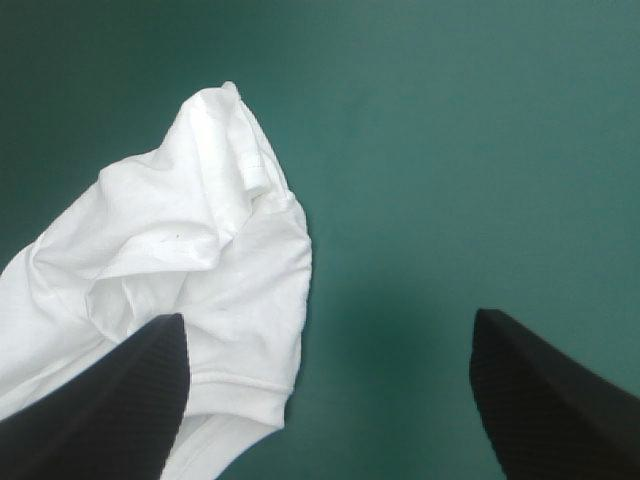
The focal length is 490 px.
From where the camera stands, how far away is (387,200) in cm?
29.7

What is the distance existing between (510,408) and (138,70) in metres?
0.308

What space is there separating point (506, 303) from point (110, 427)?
9.62 inches

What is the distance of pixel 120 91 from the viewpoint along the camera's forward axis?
327 millimetres

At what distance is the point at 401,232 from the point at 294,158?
0.262ft

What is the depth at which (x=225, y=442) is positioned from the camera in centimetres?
28.5

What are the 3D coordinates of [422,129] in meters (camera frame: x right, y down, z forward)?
(0.062, -0.053, 0.299)

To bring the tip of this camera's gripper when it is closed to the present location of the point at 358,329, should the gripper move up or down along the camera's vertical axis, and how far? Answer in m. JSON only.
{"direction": "down", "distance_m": 0.034}

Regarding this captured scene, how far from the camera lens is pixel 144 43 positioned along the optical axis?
1.080 feet

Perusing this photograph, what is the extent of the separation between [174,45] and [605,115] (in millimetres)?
268

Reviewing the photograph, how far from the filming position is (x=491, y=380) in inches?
4.28

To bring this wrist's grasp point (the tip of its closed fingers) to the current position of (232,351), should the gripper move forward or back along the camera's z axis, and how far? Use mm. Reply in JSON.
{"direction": "forward", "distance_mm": 159}

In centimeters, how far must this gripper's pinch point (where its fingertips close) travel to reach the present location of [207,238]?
16.5

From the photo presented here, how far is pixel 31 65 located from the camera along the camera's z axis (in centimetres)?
33.7

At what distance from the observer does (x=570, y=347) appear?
0.275m

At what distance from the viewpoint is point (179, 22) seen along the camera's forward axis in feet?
1.077

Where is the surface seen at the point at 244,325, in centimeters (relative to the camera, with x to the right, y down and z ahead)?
(-4.3, 6.2, 28.4)

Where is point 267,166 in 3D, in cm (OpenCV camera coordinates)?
(-3.2, -3.1, 30.2)

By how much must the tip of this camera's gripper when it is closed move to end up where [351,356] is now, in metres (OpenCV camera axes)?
(0.017, 0.049, 0.166)

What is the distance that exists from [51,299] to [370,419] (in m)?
0.195

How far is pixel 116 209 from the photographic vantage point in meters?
0.270

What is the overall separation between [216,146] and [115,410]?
21.4 cm
